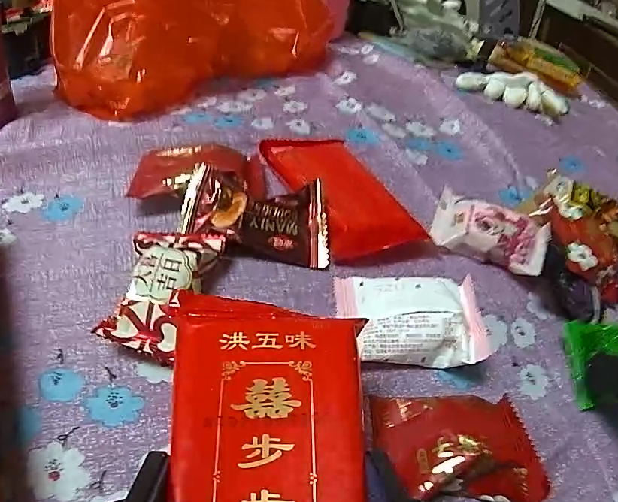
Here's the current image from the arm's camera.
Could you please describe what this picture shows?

The picture shows a number of individually wrapped items, many in red packaging, spread over a purple cloth with white and blue flowers, with a translucent red plastic bag behind them.

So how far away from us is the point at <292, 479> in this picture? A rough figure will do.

99 millimetres

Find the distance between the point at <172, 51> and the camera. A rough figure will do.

326 millimetres

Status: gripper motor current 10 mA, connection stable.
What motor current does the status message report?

10 mA

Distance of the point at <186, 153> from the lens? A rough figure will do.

264 millimetres

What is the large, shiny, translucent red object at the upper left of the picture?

It appears to be a plastic bag.

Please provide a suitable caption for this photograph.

Assorted wrapped sweets lie scattered on a floral tablecloth.

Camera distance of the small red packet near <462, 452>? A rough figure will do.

132 millimetres

